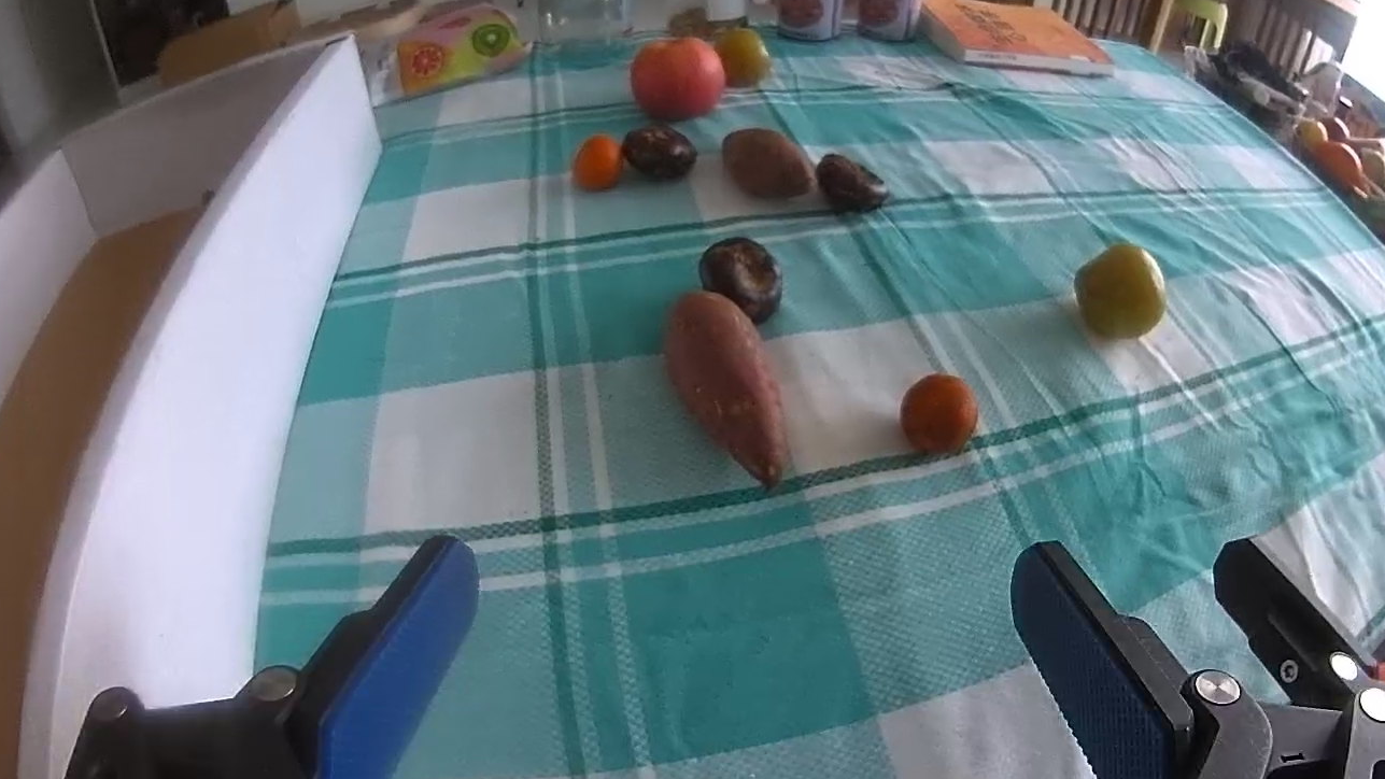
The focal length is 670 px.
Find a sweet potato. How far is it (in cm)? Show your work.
Location: (715, 355)
Opposite edges: (686, 408), (771, 372)
Apparent size = sqrt((771 - 686)^2 + (408 - 372)^2) = 92 px
Real size: about 3.6 cm
Distance = focal length * real size / apparent size = 670 * 3.6 / 92 = 26.2 cm
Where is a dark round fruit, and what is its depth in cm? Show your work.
Location: (738, 268)
Opposite edges: (707, 250), (780, 299)
Apparent size = sqrt((780 - 707)^2 + (299 - 250)^2) = 88 px
Real size: about 4.1 cm
Distance = focal length * real size / apparent size = 670 * 4.1 / 88 = 31.2 cm
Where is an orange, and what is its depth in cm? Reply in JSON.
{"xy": [601, 156], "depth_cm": 38.0}
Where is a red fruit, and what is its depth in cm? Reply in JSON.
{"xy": [679, 73], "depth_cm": 43.1}
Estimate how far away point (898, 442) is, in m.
0.27
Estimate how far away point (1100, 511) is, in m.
0.25
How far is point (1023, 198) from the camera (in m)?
0.41
